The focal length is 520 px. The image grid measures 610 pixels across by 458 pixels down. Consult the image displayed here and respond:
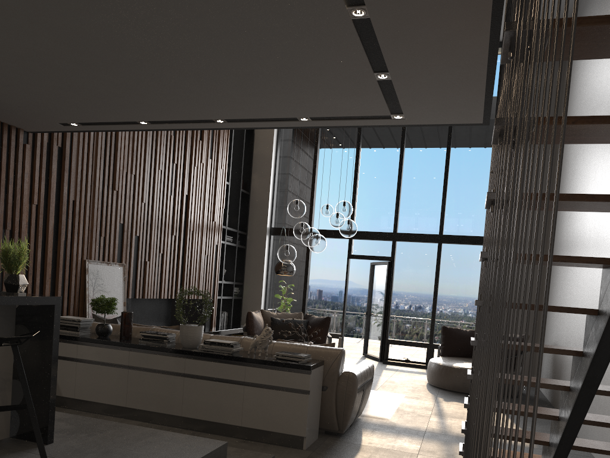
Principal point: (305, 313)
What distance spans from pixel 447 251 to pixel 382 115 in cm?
630

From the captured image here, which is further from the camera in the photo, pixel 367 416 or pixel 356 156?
pixel 356 156

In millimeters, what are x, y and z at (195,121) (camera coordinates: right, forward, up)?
(-929, 4431, 1630)

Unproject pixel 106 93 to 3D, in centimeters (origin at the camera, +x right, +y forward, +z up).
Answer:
(-147, 387, 164)

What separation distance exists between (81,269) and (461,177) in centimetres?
692

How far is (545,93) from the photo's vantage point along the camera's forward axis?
114 cm

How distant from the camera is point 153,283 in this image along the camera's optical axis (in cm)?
746

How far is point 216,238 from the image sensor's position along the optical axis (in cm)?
911

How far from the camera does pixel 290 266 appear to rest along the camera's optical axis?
781 centimetres

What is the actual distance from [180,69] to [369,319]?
8.06 m

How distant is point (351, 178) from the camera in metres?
10.3

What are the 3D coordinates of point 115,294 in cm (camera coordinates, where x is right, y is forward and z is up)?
(-238, 655, 25)

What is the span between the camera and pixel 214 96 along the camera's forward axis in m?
3.76

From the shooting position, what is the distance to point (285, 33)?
275 centimetres

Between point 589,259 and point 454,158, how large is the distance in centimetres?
810

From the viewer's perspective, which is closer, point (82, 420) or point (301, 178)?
point (82, 420)

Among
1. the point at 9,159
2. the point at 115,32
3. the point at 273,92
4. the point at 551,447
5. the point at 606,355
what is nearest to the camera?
the point at 606,355

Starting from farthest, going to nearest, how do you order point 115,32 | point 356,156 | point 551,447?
1. point 356,156
2. point 551,447
3. point 115,32

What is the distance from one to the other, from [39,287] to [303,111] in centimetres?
342

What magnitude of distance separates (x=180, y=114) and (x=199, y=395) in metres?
2.35

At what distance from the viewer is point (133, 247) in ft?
22.6

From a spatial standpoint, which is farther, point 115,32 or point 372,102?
point 372,102

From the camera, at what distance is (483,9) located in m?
2.38
